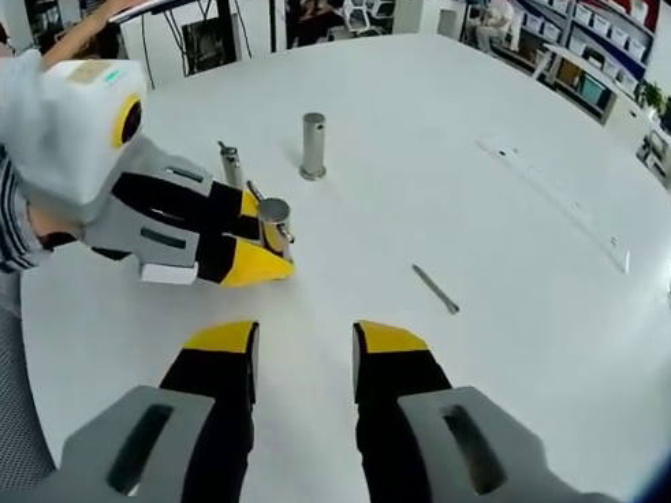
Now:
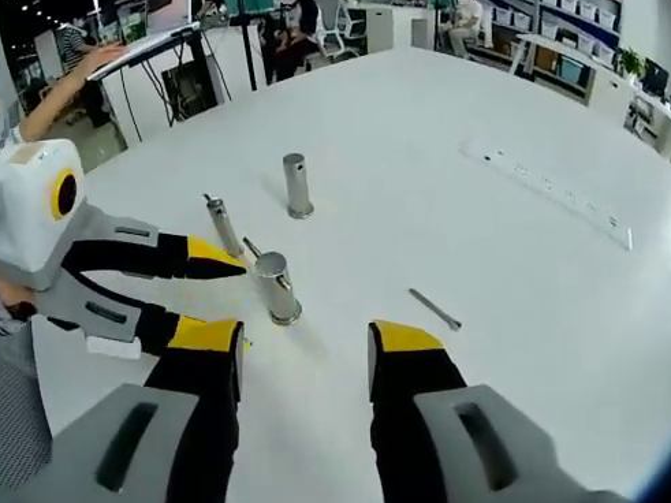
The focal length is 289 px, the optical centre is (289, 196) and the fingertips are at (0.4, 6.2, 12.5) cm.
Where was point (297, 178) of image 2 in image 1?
[315, 138]
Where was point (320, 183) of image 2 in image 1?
[335, 148]
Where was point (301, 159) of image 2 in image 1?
[322, 119]
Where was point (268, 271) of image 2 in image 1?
[269, 217]
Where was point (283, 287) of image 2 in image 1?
[283, 236]
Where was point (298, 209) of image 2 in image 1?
[310, 171]
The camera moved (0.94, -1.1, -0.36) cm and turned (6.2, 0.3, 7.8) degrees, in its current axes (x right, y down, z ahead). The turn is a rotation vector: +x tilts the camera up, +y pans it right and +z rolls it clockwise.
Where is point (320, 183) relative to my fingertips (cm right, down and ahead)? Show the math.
Same point in image 1: (335, 148)
Lens distortion: small
With the camera's turn undone = (335, 148) rotated by (-6.2, -0.3, -7.8) degrees = (328, 174)
Disparity in y = 174 − 183 = -9 px, too small to triangulate
Depth ≈ 33.3 cm
Right of the camera = (x − centre x) × depth / focal length = (320 − 289) × 33.3 / 289 = 3.6 cm
Down from the camera = (y − centre y) × depth / focal length = (183 − 196) × 33.3 / 289 = -1.5 cm
Offset = (right, down, depth) − fingertips = (3.6, -1.5, 33.3) − (0.4, 6.2, 12.5) = (3.2, -7.7, 20.8) cm
Would closing now pinch that exact spot? no
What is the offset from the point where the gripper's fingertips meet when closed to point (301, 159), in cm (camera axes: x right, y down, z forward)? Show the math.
Same point in image 1: (322, 119)
Lens distortion: too large to triangulate
Depth ≈ 26.0 cm
Right of the camera = (x − centre x) × depth / focal length = (301 − 289) × 26.0 / 289 = 1.1 cm
Down from the camera = (y − centre y) × depth / focal length = (159 − 196) × 26.0 / 289 = -3.3 cm
Offset = (right, down, depth) − fingertips = (1.1, -3.3, 26.0) − (0.4, 6.2, 12.5) = (0.7, -9.5, 13.5) cm
Would closing now pinch that exact spot? no
